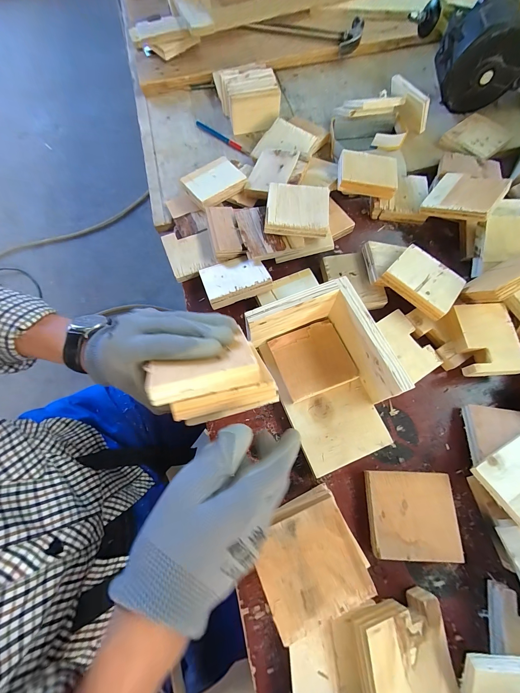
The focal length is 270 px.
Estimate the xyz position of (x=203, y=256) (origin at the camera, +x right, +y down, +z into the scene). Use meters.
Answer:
(-0.088, -0.140, 0.424)

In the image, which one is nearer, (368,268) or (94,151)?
(368,268)

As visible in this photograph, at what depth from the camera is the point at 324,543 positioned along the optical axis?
9.76 inches

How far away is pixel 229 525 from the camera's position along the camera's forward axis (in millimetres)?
187

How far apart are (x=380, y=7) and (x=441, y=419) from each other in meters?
0.88

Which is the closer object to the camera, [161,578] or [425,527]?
[161,578]

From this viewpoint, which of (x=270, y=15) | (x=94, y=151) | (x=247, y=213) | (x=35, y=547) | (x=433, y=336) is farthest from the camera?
(x=94, y=151)

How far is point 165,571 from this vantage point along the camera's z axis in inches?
6.66

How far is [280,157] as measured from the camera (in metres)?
0.45

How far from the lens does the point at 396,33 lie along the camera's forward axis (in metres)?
0.59

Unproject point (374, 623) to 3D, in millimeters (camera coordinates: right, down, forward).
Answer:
(103, 249, 244)

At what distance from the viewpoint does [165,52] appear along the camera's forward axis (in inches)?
22.24

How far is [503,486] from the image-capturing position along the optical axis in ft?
0.92

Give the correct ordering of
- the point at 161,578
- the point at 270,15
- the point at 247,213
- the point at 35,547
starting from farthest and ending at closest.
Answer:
the point at 270,15, the point at 247,213, the point at 35,547, the point at 161,578

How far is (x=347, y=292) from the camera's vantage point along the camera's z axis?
12.19 inches

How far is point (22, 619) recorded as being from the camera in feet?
0.67

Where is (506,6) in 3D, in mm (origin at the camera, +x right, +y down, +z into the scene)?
(377, -520, 415)

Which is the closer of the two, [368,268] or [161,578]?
[161,578]

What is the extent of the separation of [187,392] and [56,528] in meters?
0.18

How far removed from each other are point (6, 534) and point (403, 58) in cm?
102.0

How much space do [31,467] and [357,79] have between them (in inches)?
34.44

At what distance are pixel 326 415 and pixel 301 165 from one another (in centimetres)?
39.5

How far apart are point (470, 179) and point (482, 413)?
13.74 inches
